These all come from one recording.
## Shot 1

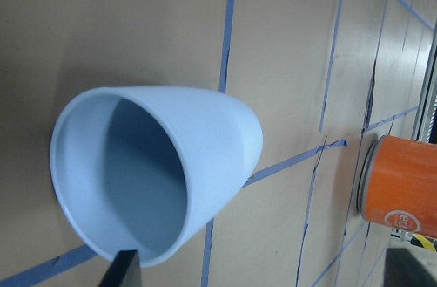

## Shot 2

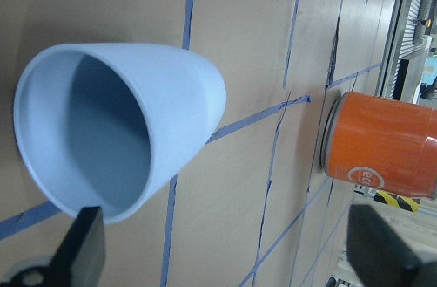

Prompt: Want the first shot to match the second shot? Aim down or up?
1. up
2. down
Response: 2.

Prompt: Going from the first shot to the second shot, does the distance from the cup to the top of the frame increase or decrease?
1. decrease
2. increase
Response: 1.

